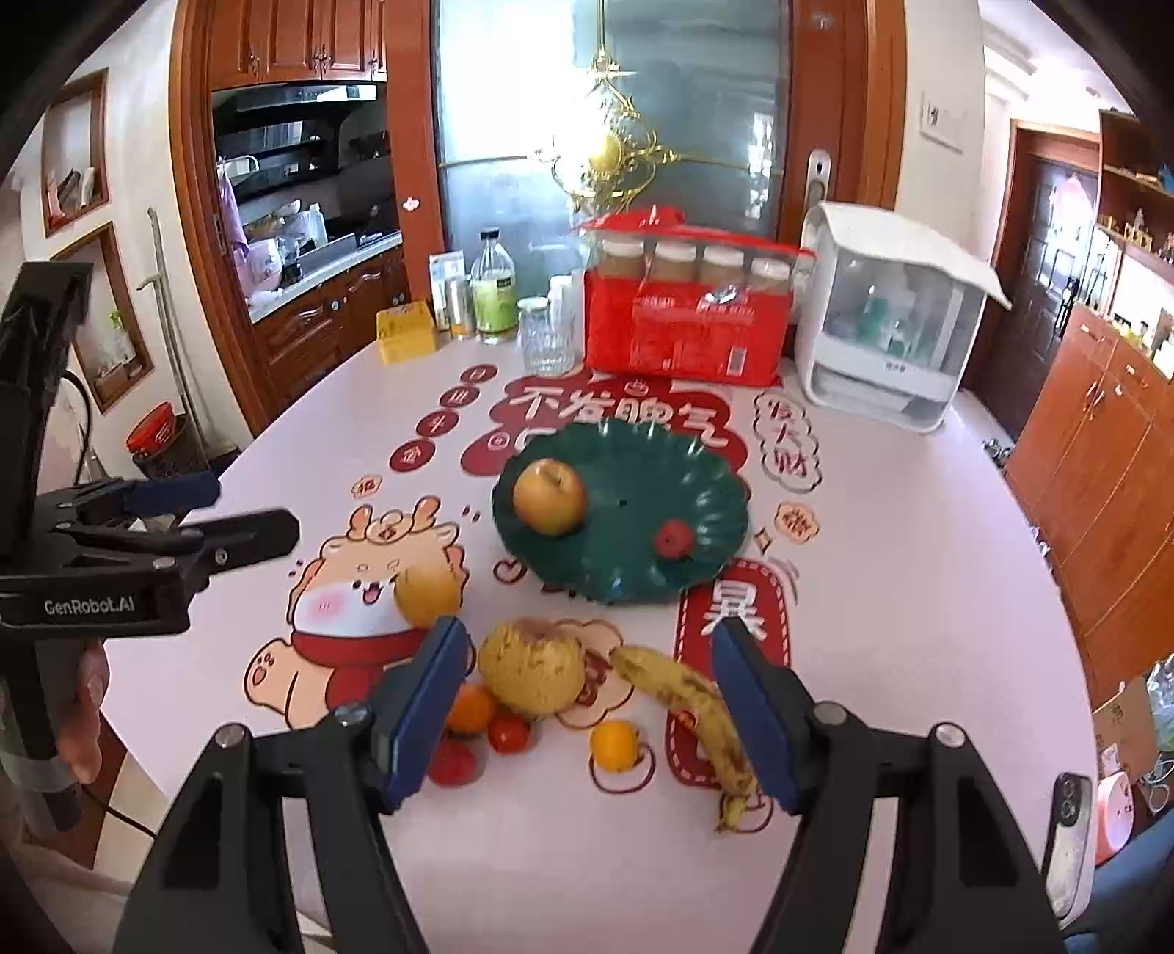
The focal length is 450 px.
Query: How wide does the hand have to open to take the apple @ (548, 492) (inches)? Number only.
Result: 2.6
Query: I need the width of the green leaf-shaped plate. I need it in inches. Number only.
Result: 9.2
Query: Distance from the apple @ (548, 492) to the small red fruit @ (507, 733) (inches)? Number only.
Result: 7.7
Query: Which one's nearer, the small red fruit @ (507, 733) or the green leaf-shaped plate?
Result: small red fruit
